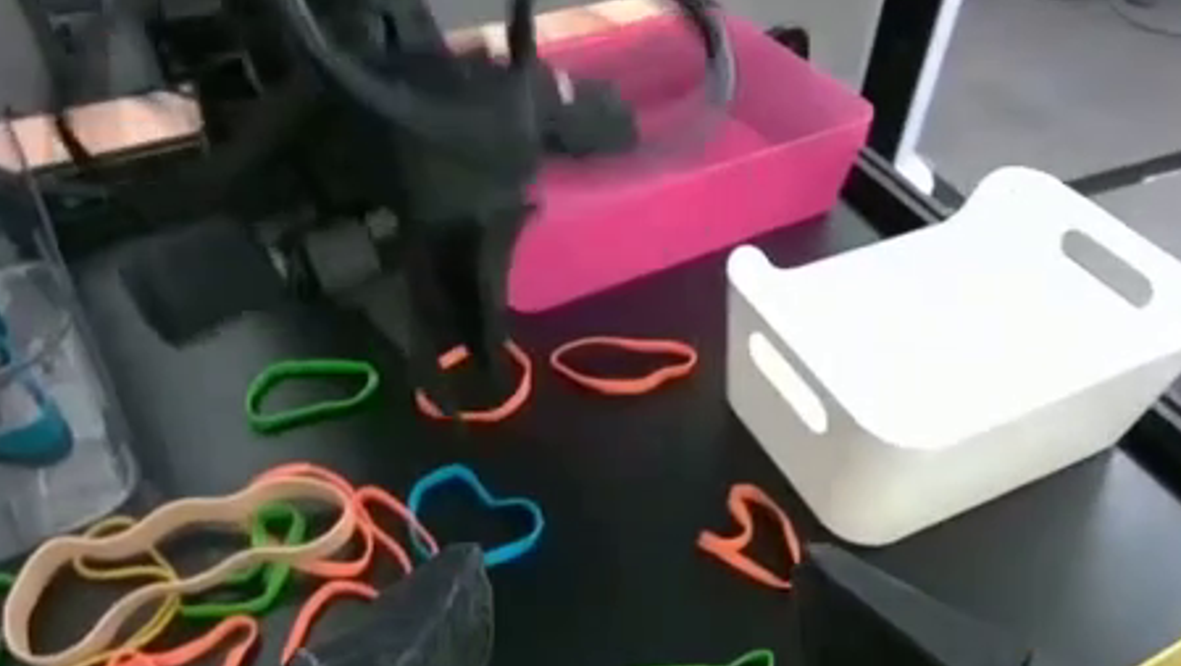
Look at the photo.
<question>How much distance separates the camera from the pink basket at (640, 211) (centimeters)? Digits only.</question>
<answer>47.5</answer>
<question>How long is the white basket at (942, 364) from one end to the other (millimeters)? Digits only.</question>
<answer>211</answer>
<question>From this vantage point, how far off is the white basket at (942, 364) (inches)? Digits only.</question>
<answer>18.0</answer>
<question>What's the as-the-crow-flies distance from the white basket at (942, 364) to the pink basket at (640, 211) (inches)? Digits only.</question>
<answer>7.2</answer>
